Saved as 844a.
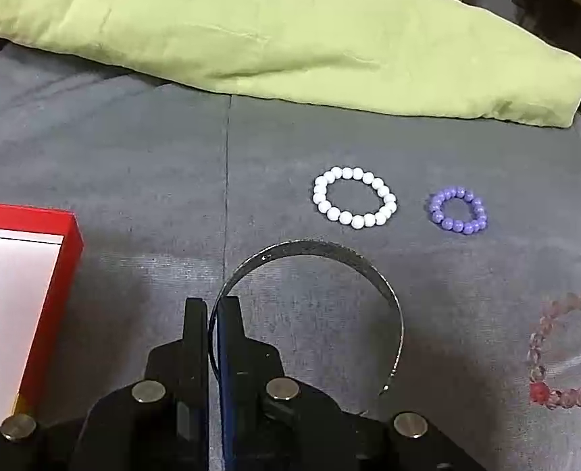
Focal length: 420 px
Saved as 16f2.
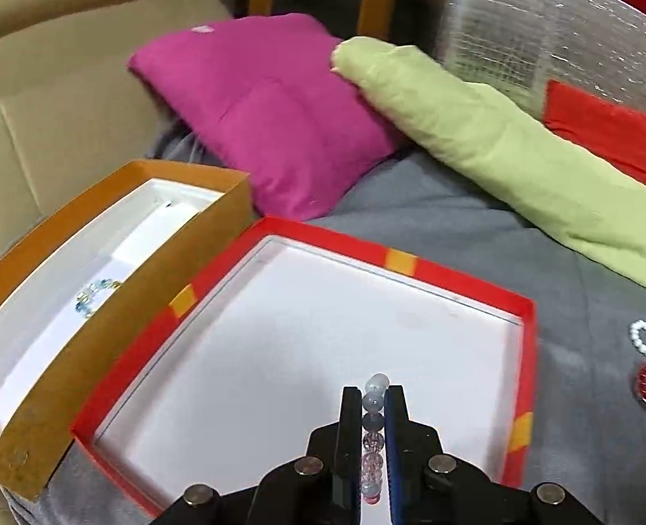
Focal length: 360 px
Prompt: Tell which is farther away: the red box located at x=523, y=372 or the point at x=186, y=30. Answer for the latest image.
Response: the point at x=186, y=30

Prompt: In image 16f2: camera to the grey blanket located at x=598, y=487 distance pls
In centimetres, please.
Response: about 15.6 cm

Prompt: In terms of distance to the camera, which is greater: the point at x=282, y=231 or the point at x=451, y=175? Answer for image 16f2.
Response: the point at x=451, y=175

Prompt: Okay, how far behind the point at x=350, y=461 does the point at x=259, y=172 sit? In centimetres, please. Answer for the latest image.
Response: about 31.4 cm

